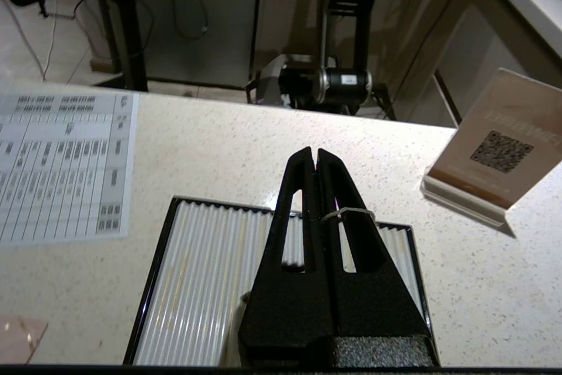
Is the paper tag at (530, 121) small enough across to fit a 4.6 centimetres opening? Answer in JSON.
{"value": false}
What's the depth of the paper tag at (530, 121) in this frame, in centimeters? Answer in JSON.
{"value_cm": 33.8}
